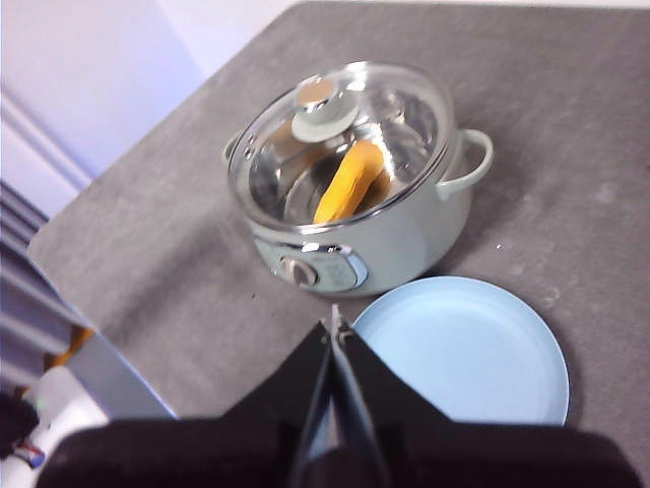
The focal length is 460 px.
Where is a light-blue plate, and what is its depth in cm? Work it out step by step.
Pixel: (459, 338)
Edge pixels: (396, 288), (564, 421)
Span in pixels = √((564 − 396)² + (421 − 288)²) = 214 px
Physical span ≈ 18.2 cm
Depth = focal length × physical span / span in pixels = 460 × 18.2 / 214 = 39.1 cm
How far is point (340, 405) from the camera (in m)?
0.10
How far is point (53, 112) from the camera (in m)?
1.33
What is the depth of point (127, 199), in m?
0.77
